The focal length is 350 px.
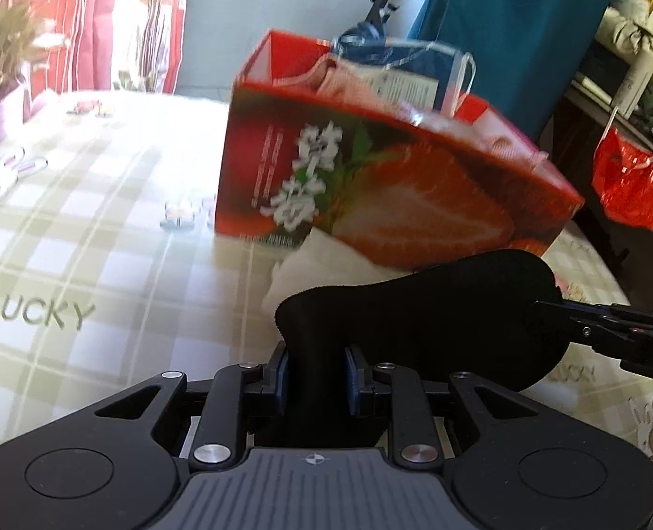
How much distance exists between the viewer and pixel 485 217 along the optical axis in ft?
0.86

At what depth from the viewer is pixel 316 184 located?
0.24m

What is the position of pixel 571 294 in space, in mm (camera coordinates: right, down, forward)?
(323, 38, 382)

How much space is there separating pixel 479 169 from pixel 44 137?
17.49 inches

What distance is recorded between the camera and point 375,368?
10.5 cm

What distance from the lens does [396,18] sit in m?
1.35

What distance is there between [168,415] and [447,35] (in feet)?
1.83

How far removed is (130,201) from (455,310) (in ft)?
0.87

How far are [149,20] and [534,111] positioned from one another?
2.582ft

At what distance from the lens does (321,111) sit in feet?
0.66

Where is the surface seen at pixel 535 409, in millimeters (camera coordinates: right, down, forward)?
(52, 36, 71)

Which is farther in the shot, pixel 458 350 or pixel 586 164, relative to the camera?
pixel 586 164

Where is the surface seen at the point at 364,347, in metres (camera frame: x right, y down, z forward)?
(0.016, 0.034, 0.141)

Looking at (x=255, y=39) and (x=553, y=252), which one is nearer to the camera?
(x=553, y=252)

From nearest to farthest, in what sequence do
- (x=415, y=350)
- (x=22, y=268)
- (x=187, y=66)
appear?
(x=415, y=350) → (x=22, y=268) → (x=187, y=66)

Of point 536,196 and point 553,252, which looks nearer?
point 536,196

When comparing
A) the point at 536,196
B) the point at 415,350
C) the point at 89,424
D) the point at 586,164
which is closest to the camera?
the point at 89,424

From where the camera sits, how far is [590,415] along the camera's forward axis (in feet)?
0.82

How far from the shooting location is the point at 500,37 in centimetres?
40.0

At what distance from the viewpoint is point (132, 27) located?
0.51m

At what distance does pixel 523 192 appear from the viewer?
24.5 centimetres

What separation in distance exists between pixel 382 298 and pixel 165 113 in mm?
392

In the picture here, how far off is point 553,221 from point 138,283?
0.34 m
